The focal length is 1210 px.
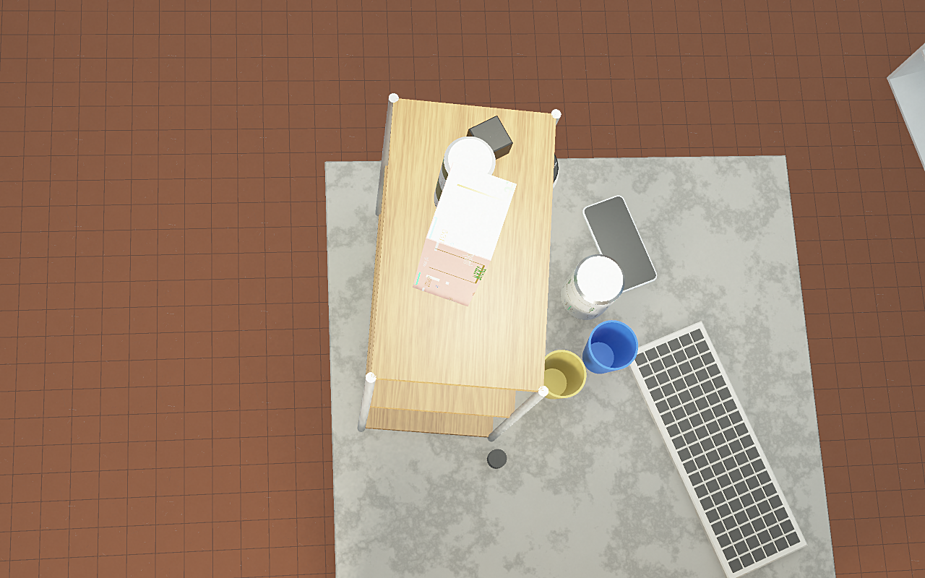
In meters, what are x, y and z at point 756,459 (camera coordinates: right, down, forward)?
(0.429, 0.250, 1.762)

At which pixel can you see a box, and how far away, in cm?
(463, 233), 113.8 cm

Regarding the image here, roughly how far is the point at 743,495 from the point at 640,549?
0.170 m

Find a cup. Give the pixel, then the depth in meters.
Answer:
(564, 374), 1.771 meters

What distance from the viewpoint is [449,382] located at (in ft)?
4.280

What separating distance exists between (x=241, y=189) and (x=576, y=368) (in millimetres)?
1235

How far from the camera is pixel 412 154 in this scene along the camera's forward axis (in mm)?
1361

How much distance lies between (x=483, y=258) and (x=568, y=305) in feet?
2.137

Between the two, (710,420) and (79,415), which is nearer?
(710,420)

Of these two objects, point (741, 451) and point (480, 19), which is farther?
point (480, 19)

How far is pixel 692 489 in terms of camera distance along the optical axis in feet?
5.714

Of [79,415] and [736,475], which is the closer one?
[736,475]

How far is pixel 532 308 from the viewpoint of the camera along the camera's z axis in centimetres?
133.4

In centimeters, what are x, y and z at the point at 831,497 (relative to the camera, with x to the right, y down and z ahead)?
(82.2, 46.4, 268.6)

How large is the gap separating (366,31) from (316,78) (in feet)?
0.549

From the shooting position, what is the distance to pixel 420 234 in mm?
1340

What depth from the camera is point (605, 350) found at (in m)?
1.787

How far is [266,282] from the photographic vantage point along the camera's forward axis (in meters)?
2.665

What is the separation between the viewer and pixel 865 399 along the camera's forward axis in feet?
9.013
